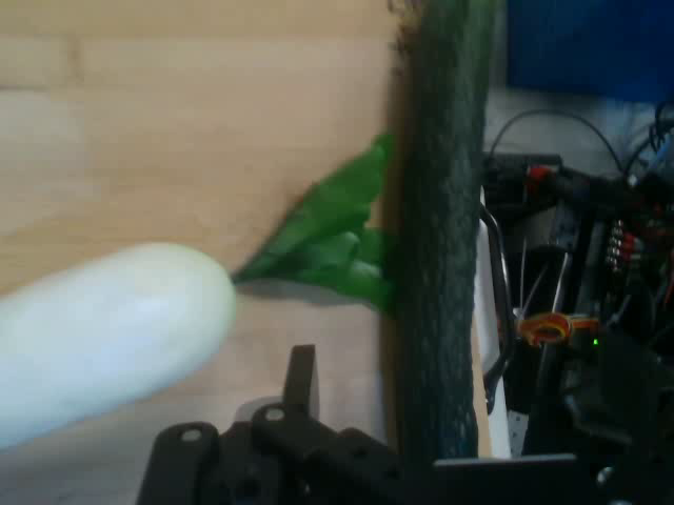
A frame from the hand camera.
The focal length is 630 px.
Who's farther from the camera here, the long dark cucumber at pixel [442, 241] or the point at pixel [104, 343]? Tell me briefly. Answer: Looks like the long dark cucumber.
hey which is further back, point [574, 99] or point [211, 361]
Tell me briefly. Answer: Point [574, 99] lies farther out.
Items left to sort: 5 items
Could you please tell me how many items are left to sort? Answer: 5 items
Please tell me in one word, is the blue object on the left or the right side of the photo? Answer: Right
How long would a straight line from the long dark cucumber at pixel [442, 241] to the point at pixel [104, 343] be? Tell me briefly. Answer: roughly 136 millimeters
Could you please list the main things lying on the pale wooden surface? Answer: A pale rounded vegetable, a green leaf, a long dark green cucumber
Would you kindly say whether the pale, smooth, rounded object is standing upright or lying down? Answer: It is lying down.
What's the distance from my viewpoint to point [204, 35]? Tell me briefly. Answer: Looks like 298 millimeters.
